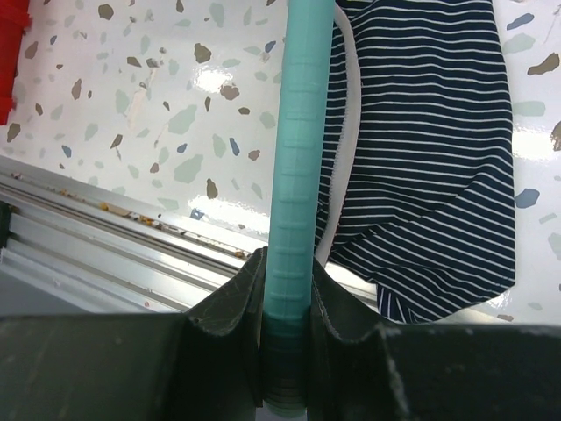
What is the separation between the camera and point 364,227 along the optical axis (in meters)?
0.26

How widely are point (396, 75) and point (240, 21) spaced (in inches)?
5.50

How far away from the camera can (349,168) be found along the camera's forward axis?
0.26 m

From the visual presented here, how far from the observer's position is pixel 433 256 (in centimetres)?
24.1

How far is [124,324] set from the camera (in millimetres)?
34

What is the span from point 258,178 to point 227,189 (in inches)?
1.19

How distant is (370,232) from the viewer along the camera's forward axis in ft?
0.84

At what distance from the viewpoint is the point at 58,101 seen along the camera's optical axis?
35.3 centimetres

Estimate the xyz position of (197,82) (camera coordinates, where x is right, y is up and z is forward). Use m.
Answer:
(-0.079, 0.118, 0.303)

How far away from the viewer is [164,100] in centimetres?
31.5

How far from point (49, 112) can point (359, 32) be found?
32.2 cm

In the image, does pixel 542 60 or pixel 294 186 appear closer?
pixel 294 186

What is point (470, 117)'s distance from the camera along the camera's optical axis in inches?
9.11

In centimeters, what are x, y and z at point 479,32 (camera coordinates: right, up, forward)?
(12.7, 12.2, 22.6)

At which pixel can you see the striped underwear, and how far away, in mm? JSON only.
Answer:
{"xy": [430, 149], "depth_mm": 238}

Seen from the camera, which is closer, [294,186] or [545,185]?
[294,186]

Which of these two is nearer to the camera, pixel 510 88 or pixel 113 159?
pixel 510 88

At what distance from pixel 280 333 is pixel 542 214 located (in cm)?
23.0
